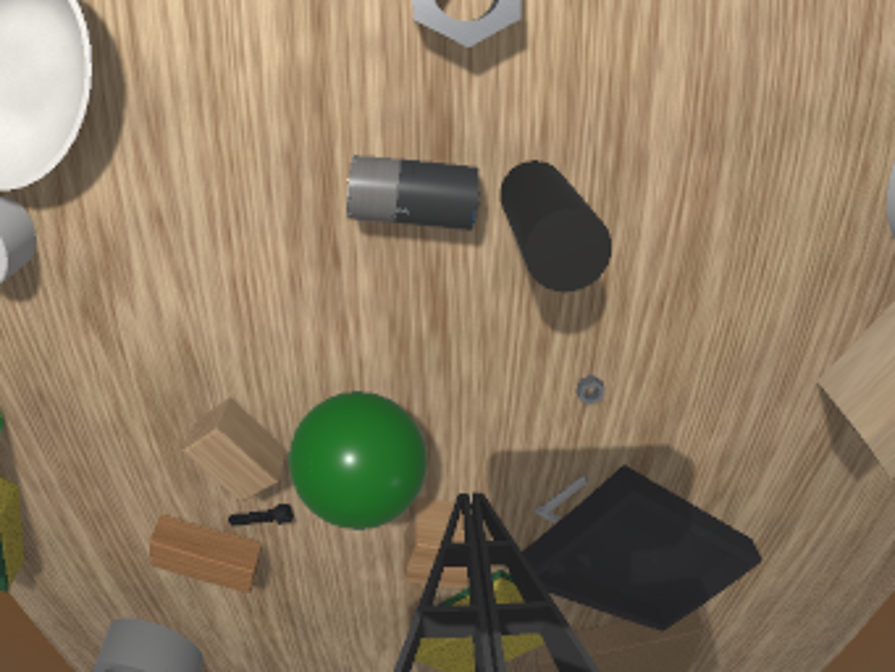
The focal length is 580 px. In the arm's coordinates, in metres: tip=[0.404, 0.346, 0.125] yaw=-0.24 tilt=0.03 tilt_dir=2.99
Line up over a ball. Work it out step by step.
Ball: at (358, 460)
Spot straight below the gripper: (449, 281)
Gap right in the picture ≈ -0.038 m
Gap up in the picture ≈ -0.057 m
Picture right, in the arm's axes = (cos(yaw), sin(yaw)) = (cos(-0.24), sin(-0.24)) = (0.971, -0.238)
Picture up, in the arm's axes = (-sin(yaw), cos(yaw)) = (0.238, 0.971)
Move = gap right · picture right + gap up · picture up = -0.038 · (0.971, -0.238) + (-0.057) · (0.238, 0.971) = (-0.050, -0.046) m
Goal = tip + move = (0.404, 0.346) + (-0.050, -0.046) = (0.354, 0.300) m
Distance to move = √((-0.050)² + (-0.046)²) = 0.068 m
Lined up already (within 0.02 m)? 0.068 ≥ 0.02, so no
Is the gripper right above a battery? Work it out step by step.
Battery: at (413, 192)
Spot straight below the gripper: (449, 281)
Gap right in the picture ≈ -0.016 m
Gap up in the picture ≈ 0.049 m
Picture right, in the arm's axes = (cos(yaw), sin(yaw)) = (cos(-0.24), sin(-0.24)) = (0.971, -0.238)
Picture up, in the arm's axes = (-sin(yaw), cos(yaw)) = (0.238, 0.971)
Move = gap right · picture right + gap up · picture up = -0.016 · (0.971, -0.238) + 0.049 · (0.238, 0.971) = (-0.004, 0.051) m
Goal = tip + move = (0.404, 0.346) + (-0.004, 0.051) = (0.400, 0.397) m
Distance to move = √((-0.004)² + 0.051²) = 0.051 m
Lined up (within 0.02 m)? 0.051 ≥ 0.02, so no
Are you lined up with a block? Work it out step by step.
Block: at (234, 450)
Spot straight below the gripper: (449, 281)
Gap right in the picture ≈ -0.104 m
Gap up in the picture ≈ -0.080 m
Picture right, in the arm's axes = (cos(yaw), sin(yaw)) = (cos(-0.24), sin(-0.24)) = (0.971, -0.238)
Picture up, in the arm's axes = (-sin(yaw), cos(yaw)) = (0.238, 0.971)
Move = gap right · picture right + gap up · picture up = -0.104 · (0.971, -0.238) + (-0.080) · (0.238, 0.971) = (-0.120, -0.053) m
Goal = tip + move = (0.404, 0.346) + (-0.120, -0.053) = (0.284, 0.293) m
Distance to move = √((-0.120)² + (-0.053)²) = 0.131 m
Lined up (within 0.02 m)? 0.131 ≥ 0.02, so no
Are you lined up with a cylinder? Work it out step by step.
Cylinder: at (555, 227)
Spot straight below the gripper: (449, 281)
Gap right in the picture ≈ 0.029 m
Gap up in the picture ≈ 0.051 m
Picture right, in the arm's axes = (cos(yaw), sin(yaw)) = (cos(-0.24), sin(-0.24)) = (0.971, -0.238)
Picture up, in the arm's axes = (-sin(yaw), cos(yaw)) = (0.238, 0.971)
Move = gap right · picture right + gap up · picture up = 0.029 · (0.971, -0.238) + 0.051 · (0.238, 0.971) = (0.040, 0.043) m
Goal = tip + move = (0.404, 0.346) + (0.040, 0.043) = (0.444, 0.389) m
Distance to move = √(0.040² + 0.043²) = 0.059 m
Lined up (within 0.02 m)? 0.059 ≥ 0.02, so no
